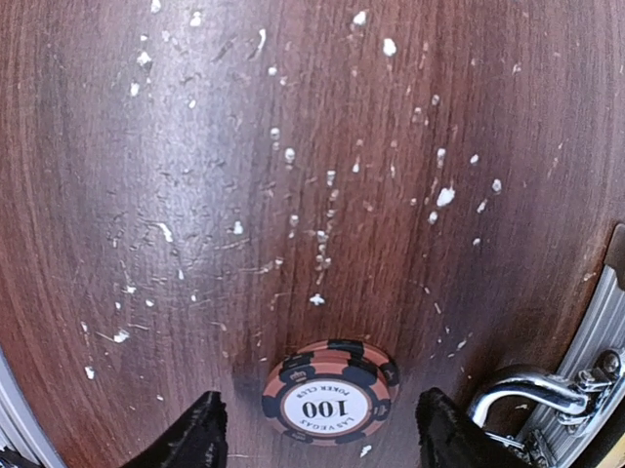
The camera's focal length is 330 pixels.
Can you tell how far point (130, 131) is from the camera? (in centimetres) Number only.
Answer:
7.6
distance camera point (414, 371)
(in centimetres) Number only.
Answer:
9.9
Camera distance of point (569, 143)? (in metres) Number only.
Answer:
0.075
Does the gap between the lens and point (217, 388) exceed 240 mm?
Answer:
No
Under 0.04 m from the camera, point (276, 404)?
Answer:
No
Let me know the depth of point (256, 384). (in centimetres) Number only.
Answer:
10.2
